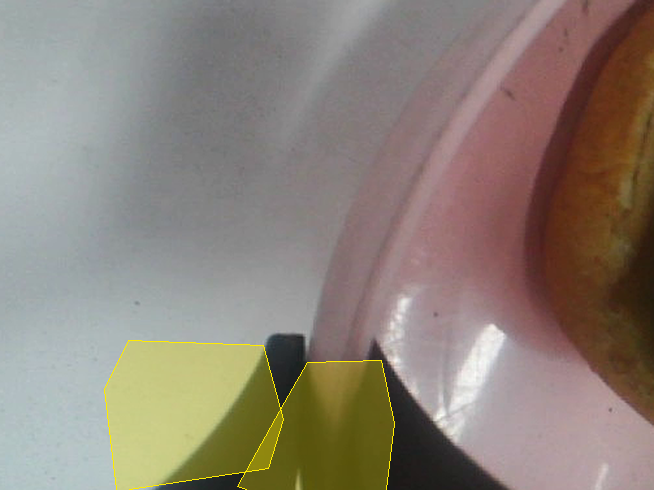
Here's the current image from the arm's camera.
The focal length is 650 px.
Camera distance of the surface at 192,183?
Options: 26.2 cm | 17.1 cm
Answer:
17.1 cm
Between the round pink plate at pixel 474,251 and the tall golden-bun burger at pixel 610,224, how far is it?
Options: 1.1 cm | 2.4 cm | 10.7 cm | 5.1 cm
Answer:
2.4 cm
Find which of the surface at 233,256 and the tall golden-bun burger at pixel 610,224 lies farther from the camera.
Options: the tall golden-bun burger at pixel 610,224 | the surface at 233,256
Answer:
the surface at 233,256
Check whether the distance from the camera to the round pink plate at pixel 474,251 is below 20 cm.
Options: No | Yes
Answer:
Yes
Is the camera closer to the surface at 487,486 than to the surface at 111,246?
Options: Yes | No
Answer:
Yes
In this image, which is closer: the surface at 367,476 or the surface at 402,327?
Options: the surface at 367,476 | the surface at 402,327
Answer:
the surface at 367,476
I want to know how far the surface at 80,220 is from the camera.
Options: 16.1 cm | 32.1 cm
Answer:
16.1 cm
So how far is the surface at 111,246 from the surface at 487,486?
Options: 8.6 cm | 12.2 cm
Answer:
12.2 cm
